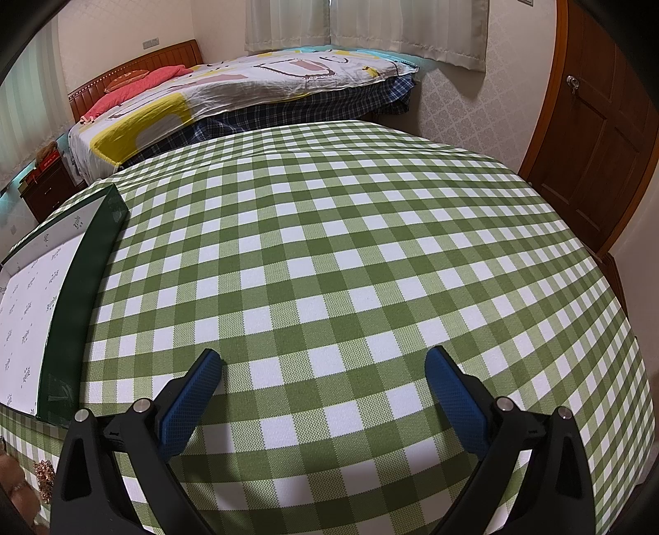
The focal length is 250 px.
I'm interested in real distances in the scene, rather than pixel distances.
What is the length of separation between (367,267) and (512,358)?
0.103 metres

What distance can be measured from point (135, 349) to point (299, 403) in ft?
0.331

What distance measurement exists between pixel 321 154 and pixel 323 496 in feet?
0.882

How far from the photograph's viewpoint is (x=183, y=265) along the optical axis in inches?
5.91

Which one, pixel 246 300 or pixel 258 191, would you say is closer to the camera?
pixel 246 300

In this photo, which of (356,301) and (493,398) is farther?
(356,301)

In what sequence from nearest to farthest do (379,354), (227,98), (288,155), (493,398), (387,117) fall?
(493,398) < (379,354) < (288,155) < (227,98) < (387,117)

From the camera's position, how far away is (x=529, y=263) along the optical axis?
0.488 feet

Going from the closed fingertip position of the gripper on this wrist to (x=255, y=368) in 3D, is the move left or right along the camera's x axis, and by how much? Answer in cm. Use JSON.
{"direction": "left", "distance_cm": 3.2}

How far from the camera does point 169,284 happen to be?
0.141 m

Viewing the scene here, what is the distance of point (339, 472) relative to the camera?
8.3 cm

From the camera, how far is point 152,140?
35.0 centimetres

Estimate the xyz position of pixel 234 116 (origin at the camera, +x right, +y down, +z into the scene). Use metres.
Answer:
(-0.199, -0.381, 0.463)

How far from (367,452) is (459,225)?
0.165m

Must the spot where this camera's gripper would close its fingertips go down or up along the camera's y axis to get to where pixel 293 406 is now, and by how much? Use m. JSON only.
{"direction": "down", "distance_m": 0.018}

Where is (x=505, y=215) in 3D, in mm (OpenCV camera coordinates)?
(171, -62, 183)

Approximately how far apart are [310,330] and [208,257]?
8.5 cm

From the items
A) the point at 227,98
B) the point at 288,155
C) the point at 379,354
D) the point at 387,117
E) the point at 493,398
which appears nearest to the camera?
the point at 493,398

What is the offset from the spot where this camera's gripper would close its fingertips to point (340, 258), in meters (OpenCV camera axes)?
(0.010, -0.051, 0.021)

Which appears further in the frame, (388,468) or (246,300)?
(246,300)

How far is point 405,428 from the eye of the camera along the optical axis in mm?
93

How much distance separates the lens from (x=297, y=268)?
5.75 inches

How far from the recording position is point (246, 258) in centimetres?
15.2

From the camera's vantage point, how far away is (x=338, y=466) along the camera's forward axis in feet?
0.279

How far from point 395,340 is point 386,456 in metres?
0.057

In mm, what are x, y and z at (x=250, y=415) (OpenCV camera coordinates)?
(-32, 60, 98)

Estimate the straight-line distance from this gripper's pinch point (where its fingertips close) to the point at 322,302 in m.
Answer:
0.026
